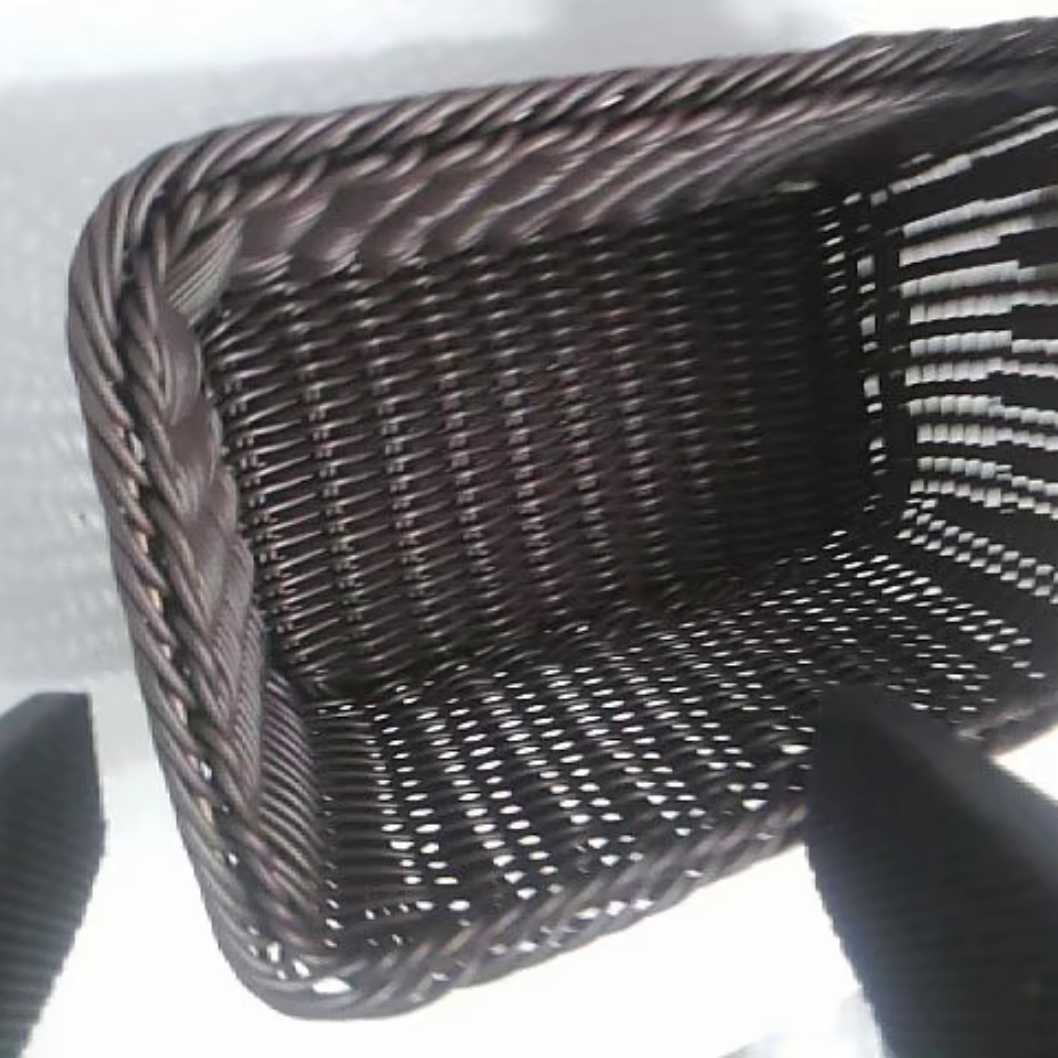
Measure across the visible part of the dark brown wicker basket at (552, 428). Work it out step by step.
True size ≈ 18.3 cm
Edge pixels: (592, 77), (718, 876)
Size in pixels = √((718 − 592)² + (876 − 77)²) = 809 px
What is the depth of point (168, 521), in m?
0.208
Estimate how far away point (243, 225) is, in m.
0.217
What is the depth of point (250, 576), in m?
0.298
